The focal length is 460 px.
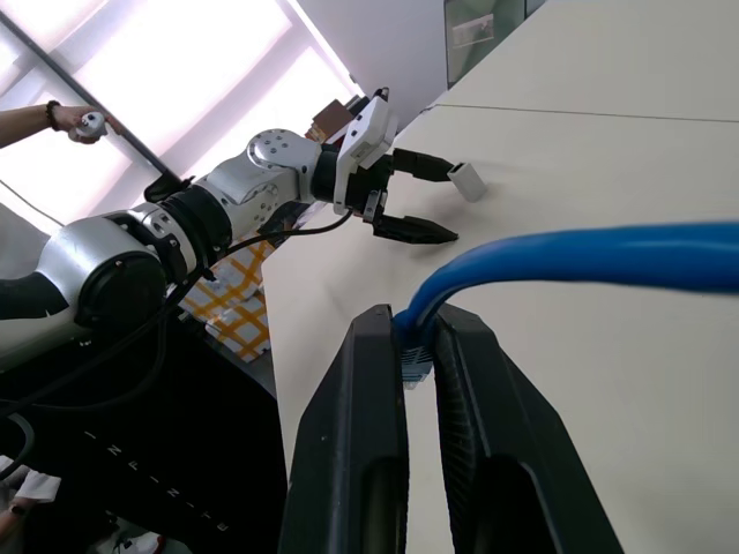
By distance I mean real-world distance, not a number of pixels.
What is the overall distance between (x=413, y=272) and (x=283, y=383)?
0.187 meters

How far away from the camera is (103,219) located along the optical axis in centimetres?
32.8

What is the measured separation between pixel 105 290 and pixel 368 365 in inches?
11.08

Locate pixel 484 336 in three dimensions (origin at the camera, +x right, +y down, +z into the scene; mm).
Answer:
(21, 10, 77)

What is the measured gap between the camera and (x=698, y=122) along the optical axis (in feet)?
1.056

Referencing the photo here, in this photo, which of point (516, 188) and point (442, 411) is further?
point (516, 188)

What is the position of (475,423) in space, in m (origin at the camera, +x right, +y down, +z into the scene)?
(0.015, 0.020, 0.062)

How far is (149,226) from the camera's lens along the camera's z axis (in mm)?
337

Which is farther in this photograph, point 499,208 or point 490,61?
point 490,61

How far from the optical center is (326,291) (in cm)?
54.6

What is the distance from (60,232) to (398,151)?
284 millimetres

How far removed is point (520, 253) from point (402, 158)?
38.4 centimetres

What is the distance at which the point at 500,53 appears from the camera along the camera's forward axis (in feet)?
2.352

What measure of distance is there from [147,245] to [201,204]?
55mm

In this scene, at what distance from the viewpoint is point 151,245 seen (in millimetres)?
336

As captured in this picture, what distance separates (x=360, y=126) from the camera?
1.235ft

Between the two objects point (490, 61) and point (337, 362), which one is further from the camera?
point (490, 61)

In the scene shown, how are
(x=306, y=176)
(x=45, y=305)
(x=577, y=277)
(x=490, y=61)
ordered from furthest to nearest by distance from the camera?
(x=490, y=61) > (x=306, y=176) > (x=45, y=305) > (x=577, y=277)

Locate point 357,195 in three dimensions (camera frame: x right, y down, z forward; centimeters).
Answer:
(-0.5, -7.4, 40.9)

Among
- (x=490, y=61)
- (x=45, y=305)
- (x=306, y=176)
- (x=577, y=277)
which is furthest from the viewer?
(x=490, y=61)

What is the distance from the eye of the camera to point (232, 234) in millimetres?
385

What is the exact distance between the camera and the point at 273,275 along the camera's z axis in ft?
2.352
